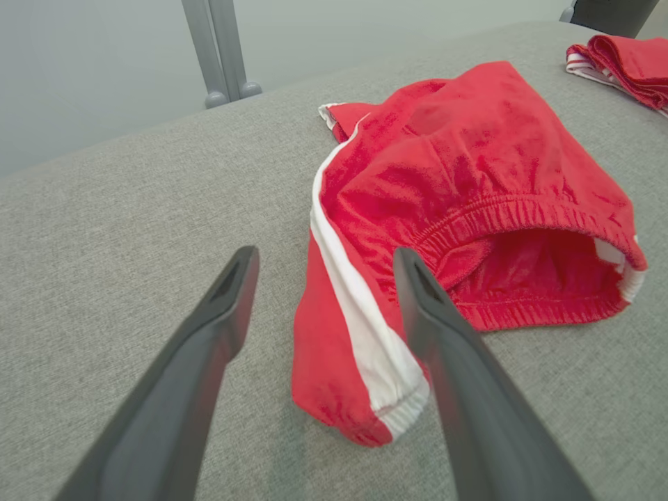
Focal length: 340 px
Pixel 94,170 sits 26 cm from the camera.
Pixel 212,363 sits 7 cm from the camera.
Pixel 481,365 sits 7 cm from the camera.
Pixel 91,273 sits 19 cm from the camera.
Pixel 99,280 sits 19 cm from the camera.
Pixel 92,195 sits 23 cm from the camera.
